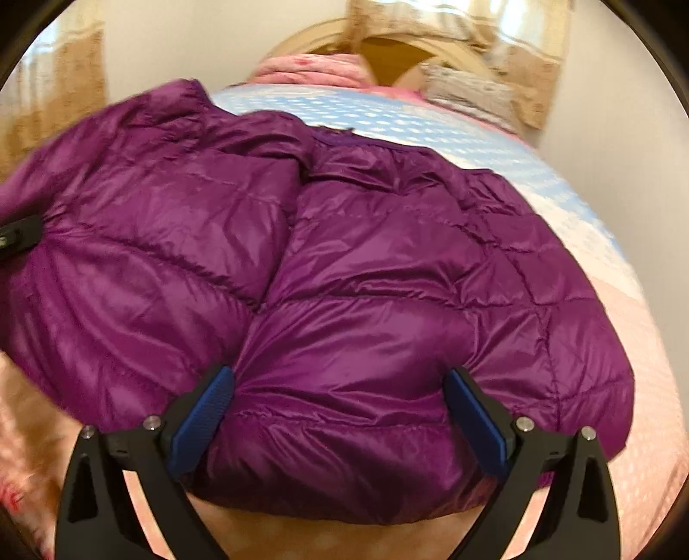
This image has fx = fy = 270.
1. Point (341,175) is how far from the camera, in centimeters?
16.9
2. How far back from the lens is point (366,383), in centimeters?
9.4
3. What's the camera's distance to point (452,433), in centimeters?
8.4
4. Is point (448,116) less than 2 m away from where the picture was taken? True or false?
True
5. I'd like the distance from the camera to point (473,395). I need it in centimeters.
7.9
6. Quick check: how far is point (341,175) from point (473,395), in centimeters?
15.4
